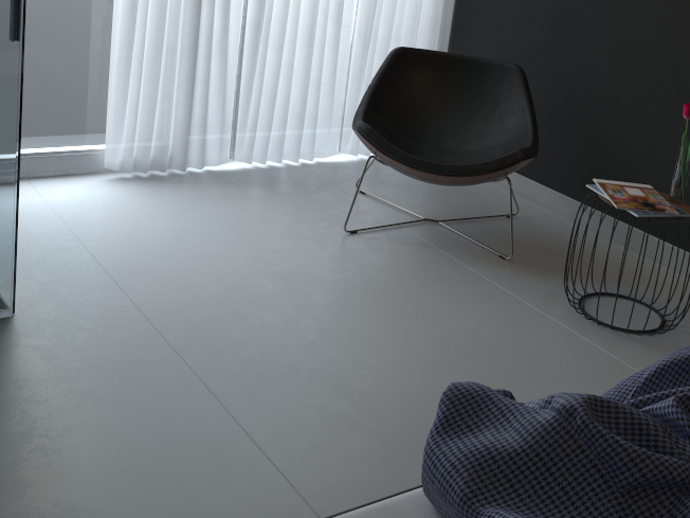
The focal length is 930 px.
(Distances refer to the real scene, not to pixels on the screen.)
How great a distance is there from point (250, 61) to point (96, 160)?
2.67 ft

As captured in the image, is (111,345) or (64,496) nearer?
(64,496)

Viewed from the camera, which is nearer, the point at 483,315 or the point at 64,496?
the point at 64,496

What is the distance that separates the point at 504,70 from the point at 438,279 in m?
1.13

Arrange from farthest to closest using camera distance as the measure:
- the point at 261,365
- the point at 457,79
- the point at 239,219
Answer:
the point at 457,79 > the point at 239,219 > the point at 261,365

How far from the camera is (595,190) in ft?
10.7

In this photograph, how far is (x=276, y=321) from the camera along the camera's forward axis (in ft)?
10.0

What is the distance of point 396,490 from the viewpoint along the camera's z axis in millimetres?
2330

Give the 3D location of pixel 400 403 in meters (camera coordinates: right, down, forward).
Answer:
(0.16, 0.40, 2.69)

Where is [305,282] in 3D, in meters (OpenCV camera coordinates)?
(-0.14, 0.08, 3.36)

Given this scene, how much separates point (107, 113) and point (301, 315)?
147cm

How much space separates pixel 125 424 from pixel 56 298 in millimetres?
739

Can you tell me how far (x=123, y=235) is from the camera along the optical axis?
3.55m

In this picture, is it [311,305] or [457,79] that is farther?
[457,79]

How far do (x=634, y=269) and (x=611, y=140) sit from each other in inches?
23.6

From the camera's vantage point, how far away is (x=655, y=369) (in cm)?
175

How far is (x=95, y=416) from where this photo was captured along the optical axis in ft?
8.10

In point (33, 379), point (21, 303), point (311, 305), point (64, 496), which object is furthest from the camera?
point (311, 305)

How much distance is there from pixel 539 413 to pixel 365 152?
11.3 feet

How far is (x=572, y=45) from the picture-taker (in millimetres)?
4159

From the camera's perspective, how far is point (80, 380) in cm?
261

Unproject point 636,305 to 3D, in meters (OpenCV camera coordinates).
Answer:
(1.08, 0.17, 3.51)

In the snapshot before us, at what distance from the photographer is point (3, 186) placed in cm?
272
